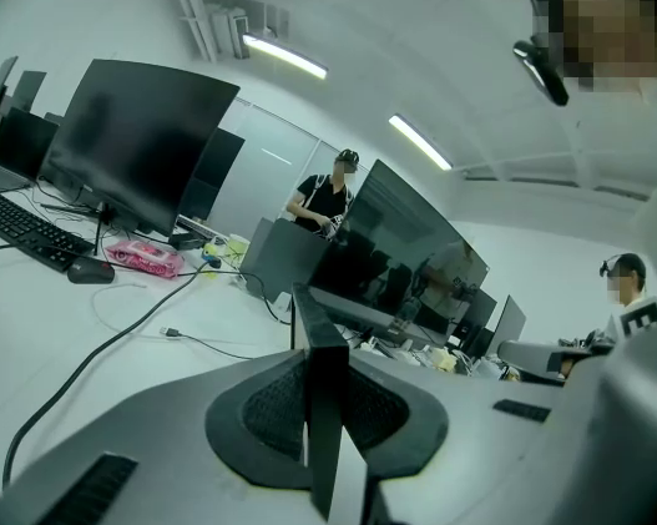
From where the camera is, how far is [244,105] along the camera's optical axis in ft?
7.379

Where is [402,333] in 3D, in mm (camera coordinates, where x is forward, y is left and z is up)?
(550, -230, -221)

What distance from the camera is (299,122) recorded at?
254.4 cm

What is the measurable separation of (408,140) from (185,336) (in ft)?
13.195

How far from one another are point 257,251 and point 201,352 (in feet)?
1.094

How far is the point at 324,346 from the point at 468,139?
12.643 feet

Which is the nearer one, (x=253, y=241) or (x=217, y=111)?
(x=217, y=111)

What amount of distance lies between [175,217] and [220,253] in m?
0.400

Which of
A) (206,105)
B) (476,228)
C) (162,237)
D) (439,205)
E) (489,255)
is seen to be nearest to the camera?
(206,105)

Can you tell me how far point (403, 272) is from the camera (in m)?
0.478

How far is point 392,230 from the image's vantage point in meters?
0.432

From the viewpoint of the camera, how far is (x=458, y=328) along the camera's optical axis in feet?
3.504

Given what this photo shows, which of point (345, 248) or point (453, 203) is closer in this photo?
point (345, 248)

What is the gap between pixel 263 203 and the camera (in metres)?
2.725

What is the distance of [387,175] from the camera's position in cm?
38.9

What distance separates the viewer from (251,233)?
2790mm

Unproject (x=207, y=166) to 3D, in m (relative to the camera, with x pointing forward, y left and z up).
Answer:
(0.604, 0.471, 0.380)

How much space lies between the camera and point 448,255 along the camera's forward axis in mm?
509

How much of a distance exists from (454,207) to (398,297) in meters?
4.053

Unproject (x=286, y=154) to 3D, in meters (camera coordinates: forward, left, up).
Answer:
(2.621, 0.641, 1.690)

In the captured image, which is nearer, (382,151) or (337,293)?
(337,293)

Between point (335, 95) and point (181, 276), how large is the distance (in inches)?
140.28

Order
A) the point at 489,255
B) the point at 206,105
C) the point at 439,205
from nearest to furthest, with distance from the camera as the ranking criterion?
the point at 206,105 → the point at 489,255 → the point at 439,205
